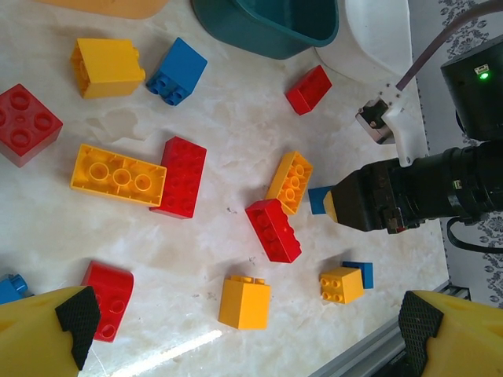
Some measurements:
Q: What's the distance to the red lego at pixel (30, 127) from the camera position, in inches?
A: approx. 7.1 inches
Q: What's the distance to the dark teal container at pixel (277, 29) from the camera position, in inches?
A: approx. 11.1 inches
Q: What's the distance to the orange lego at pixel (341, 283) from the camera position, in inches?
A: approx. 13.7 inches
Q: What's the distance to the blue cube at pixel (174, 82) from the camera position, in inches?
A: approx. 9.9 inches
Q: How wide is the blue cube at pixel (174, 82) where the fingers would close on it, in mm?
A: approx. 31 millimeters
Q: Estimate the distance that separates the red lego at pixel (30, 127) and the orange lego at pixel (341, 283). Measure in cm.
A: approx. 32.1 centimeters
